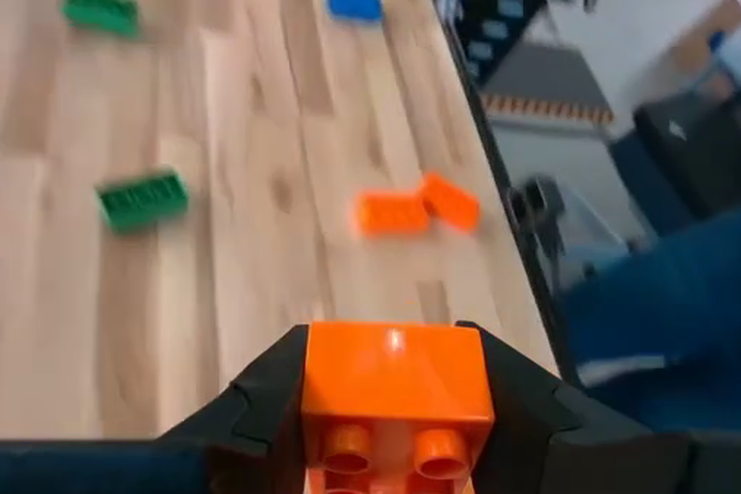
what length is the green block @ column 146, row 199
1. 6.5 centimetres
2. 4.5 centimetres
1.
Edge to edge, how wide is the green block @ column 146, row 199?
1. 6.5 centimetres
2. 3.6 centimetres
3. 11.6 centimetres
2.
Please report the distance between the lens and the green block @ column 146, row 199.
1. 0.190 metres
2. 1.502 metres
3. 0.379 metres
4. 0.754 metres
3.
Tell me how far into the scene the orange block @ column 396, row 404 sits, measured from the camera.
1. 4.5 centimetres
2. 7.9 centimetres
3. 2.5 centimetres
2.
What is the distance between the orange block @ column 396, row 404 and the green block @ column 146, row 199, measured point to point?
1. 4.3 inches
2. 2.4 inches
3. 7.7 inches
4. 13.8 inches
4.
